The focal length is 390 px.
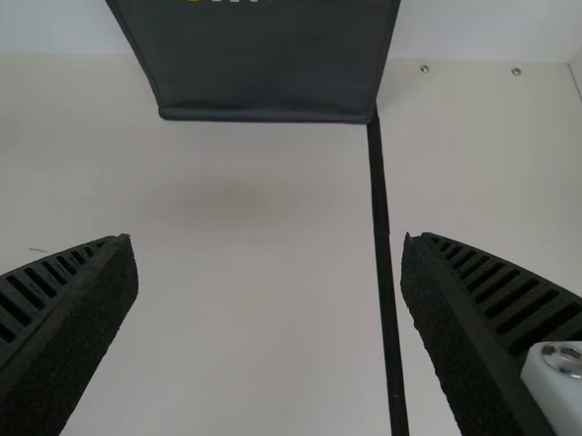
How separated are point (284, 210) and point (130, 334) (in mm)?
224

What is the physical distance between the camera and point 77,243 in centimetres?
47.0

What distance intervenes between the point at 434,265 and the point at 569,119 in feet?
1.948

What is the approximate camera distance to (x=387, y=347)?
1.358 ft

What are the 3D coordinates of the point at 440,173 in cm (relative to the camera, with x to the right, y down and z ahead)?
(19.6, -5.8, 50.5)

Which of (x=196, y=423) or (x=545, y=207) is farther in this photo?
(x=545, y=207)

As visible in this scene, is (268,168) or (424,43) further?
(424,43)

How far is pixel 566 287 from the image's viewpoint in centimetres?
44.0

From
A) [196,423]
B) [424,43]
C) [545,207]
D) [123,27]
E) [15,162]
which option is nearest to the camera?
[196,423]

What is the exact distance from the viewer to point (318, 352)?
16.26 inches

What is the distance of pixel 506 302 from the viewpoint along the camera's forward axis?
0.080m

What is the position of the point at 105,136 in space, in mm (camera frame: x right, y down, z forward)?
(-255, -111, 534)

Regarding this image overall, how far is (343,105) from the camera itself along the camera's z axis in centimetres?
51.9

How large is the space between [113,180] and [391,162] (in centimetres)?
36.5

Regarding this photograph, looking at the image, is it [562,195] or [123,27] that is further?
[562,195]

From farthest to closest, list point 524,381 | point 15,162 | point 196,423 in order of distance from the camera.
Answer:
point 15,162 → point 196,423 → point 524,381

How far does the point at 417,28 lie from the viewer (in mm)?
547

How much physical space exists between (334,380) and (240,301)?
13.2 cm

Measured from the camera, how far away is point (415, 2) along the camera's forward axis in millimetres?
512

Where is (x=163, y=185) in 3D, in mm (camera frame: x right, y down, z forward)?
(-164, -42, 501)

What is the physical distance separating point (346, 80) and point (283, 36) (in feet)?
0.327

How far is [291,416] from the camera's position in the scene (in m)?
0.387

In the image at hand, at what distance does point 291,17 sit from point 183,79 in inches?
6.36
